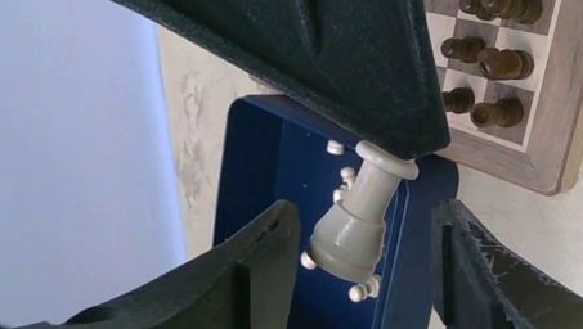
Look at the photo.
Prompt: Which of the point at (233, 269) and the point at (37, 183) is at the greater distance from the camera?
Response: The point at (37, 183).

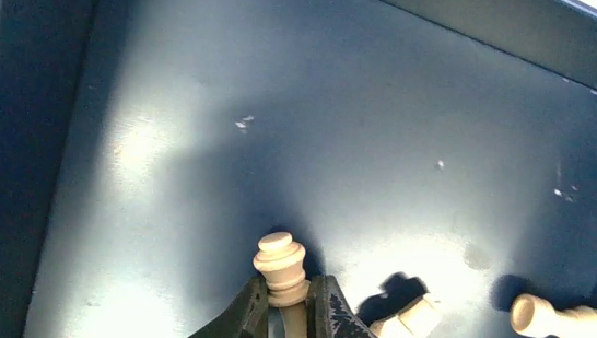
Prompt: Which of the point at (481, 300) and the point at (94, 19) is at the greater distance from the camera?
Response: The point at (481, 300).

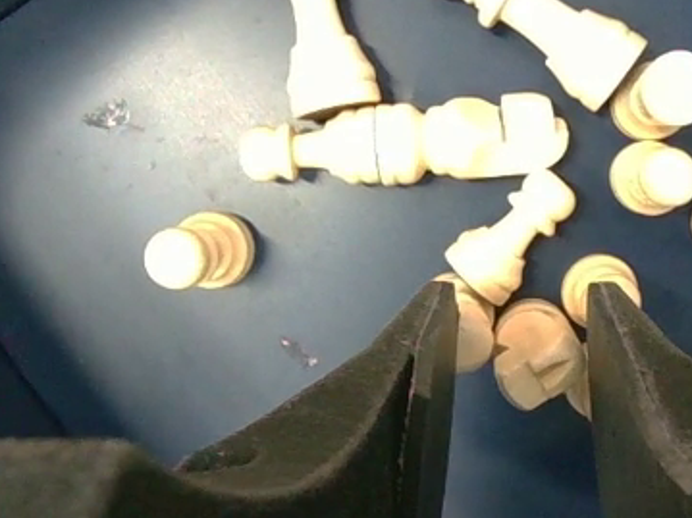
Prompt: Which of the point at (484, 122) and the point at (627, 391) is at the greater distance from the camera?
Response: The point at (484, 122).

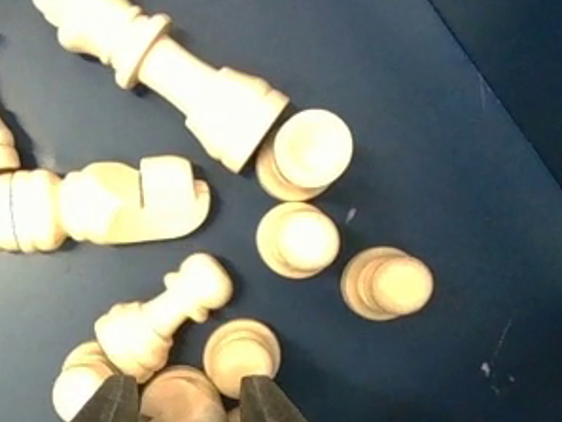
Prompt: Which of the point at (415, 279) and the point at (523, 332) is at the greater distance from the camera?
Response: The point at (523, 332).

